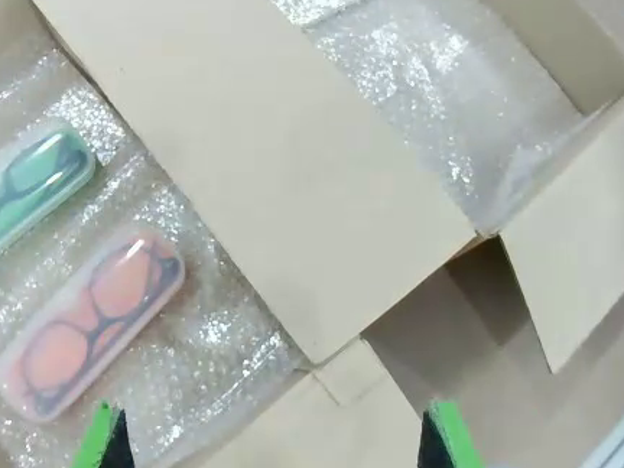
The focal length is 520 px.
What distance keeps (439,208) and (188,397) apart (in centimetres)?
21.9

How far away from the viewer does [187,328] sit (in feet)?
1.224

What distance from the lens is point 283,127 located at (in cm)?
33.8

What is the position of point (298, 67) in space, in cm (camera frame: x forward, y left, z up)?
(34.0, 0.8, 11.2)

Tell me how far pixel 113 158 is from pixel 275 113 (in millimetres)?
149

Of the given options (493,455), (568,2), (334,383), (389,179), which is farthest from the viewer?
(568,2)

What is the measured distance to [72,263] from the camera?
0.372 meters

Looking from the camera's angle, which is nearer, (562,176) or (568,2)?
(562,176)

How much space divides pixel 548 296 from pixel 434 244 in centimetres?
9.7

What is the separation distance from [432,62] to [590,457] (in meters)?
0.380

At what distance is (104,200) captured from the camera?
1.277 feet

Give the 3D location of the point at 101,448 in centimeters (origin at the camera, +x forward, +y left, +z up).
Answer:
(10.8, 4.8, -5.0)

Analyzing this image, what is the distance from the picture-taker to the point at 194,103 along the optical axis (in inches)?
12.96

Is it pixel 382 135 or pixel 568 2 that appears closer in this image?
pixel 382 135

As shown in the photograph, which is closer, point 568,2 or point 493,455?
point 493,455

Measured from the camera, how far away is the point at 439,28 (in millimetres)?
469

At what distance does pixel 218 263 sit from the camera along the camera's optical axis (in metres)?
0.389

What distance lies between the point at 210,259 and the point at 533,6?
39.2 cm

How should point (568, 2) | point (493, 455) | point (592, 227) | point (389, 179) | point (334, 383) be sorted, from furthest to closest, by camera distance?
point (568, 2), point (493, 455), point (592, 227), point (389, 179), point (334, 383)

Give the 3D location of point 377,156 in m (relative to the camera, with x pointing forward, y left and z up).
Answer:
(0.331, -0.042, 0.049)

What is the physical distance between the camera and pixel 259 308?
38.4 cm

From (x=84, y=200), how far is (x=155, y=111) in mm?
113

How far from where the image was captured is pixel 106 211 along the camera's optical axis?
1.269ft
